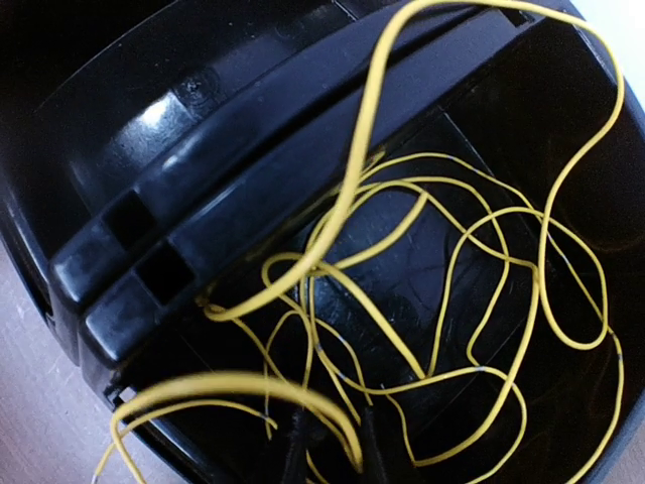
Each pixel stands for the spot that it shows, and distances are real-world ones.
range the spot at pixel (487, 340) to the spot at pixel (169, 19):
0.202 m
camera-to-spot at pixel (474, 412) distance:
0.124 m
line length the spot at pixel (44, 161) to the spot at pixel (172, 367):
0.101 m
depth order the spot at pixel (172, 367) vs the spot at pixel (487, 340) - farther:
the spot at pixel (487, 340)
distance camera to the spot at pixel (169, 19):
0.120 m
